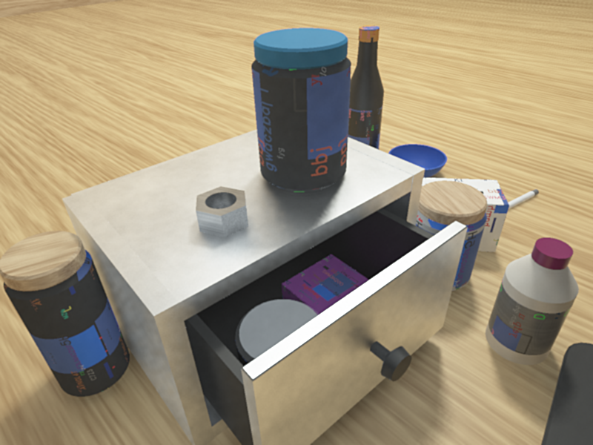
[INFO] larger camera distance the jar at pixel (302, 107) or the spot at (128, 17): the spot at (128, 17)
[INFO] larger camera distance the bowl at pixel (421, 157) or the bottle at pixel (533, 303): the bowl
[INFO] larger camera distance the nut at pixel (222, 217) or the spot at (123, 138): the spot at (123, 138)
